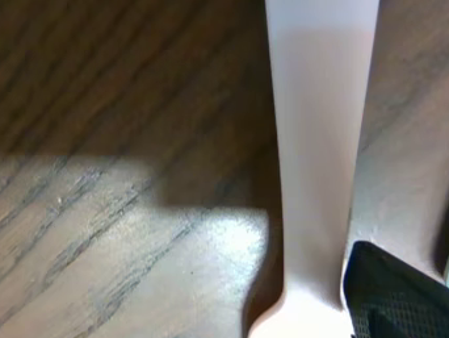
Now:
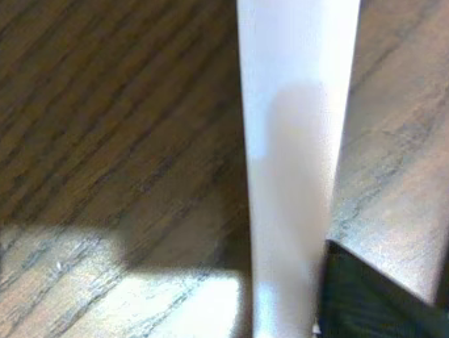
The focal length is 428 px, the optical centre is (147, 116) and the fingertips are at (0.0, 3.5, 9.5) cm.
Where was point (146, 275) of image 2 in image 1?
[149, 209]
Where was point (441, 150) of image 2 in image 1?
out of view
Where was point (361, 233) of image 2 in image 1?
[370, 167]
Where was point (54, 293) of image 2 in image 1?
[56, 228]
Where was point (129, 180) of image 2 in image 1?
[130, 113]
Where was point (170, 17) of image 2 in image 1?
out of view
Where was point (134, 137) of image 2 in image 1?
[136, 67]
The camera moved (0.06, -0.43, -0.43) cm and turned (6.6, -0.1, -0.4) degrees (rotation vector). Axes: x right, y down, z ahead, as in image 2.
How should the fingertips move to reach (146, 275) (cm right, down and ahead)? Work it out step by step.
Same point in image 1: (149, 209)
Lens distortion: small
Corrected for the turn = (149, 209) rotated by (-6.6, 0.1, 0.4) degrees = (149, 262)
Shift in y = 262 - 275 = -13 px
Pixels from centre = 262 - 116 = 146 px
Depth = (focal length * move down - pixels from centre * move ahead) / shift = (428 * (-0.43) - 146 * (-0.43)) / (-13) = (-184.04 - (-62.78)) / (-13) = -121.26 / (-13) = 9.3 cm
Right of the camera = (x - centre x) * depth / focal length = (146 - 147) * 9.3 / 428 = 0.0 cm
Down from the camera = (y - centre y) * depth / focal length = (275 - 116) * 9.3 / 428 = 3.5 cm
Offset = (right, down, depth) - fingertips = (0.0, 3.5, 9.3) - (0.0, 3.5, 9.5) = (0.0, 0.0, -0.2) cm
Would the fingertips close on that exact spot? yes
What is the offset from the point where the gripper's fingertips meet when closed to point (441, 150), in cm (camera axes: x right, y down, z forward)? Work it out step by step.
Same point in image 1: out of view, so can't triangulate
Estimated depth ≈ 8.9 cm
Right of the camera = (x - centre x) * depth / focal length = (441 - 147) * 8.9 / 428 = 6.1 cm
Down from the camera = (y - centre y) * depth / focal length = (150 - 116) * 8.9 / 428 = 0.7 cm
Offset = (right, down, depth) - fingertips = (6.1, 0.7, 8.9) - (0.0, 3.5, 9.5) = (6.1, -2.8, -0.6) cm
Would the fingertips close on that exact spot? no
